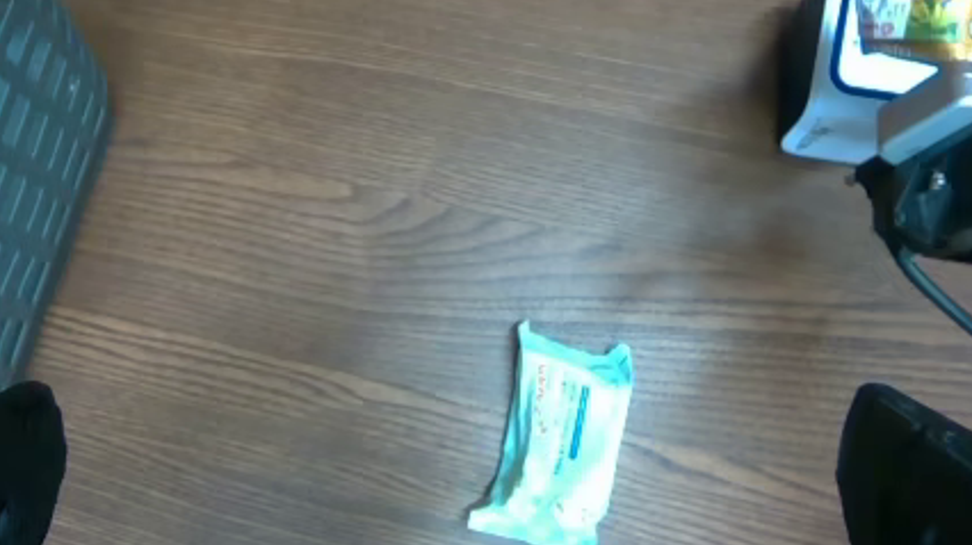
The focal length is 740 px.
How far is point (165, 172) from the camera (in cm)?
51.8
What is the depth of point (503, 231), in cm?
50.7
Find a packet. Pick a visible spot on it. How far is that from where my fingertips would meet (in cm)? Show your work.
Where the fingertips would meet: at (432, 427), depth ≈ 9.5 cm
Packet: at (544, 511), depth ≈ 43.0 cm
Forward = object depth - fingertip depth = 43.0 - 9.5 = 33.5 cm
Right of the fingertips ≈ 6.1 cm
Down from the fingertips ≈ 16.8 cm
Total distance = √(forward² + right² + down²) = √(33.5² + 6.1² + 16.8²) = 38.0 cm
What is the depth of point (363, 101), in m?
0.535
